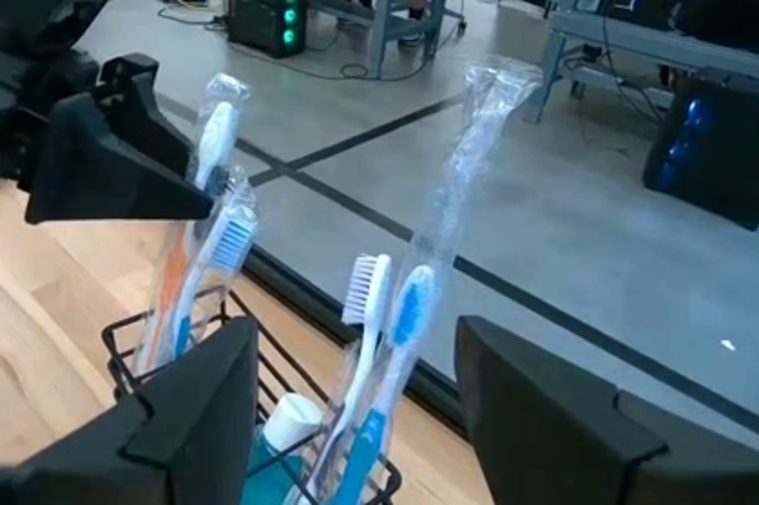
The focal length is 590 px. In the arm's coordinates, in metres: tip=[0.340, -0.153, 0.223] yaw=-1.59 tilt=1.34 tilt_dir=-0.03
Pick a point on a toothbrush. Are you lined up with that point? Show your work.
Toothbrush: at (366, 301)
Going straight down, the gripper lands: below the image
Error right in the image ≈ 0.017 m
Error up in the image ≈ 0.108 m
Image right, in the arm's axes = (cos(yaw), sin(yaw)) = (cos(-1.59), sin(-1.59)) = (-0.019, -1.000)
Image up, in the arm's axes = (-sin(yaw), cos(yaw)) = (1.000, -0.019)
Move = error right * image right + error up * image up = 0.017 * (-0.019, -1.000) + 0.108 * (1.000, -0.019) = (0.108, -0.019) m
Target = tip + move = (0.340, -0.153) + (0.108, -0.019) = (0.448, -0.172) m
Length of the move = sqrt(0.108^2 + (-0.019)^2) = 0.110 m
Lined up (within 0.02 m)? 0.110 >= 0.02, so no
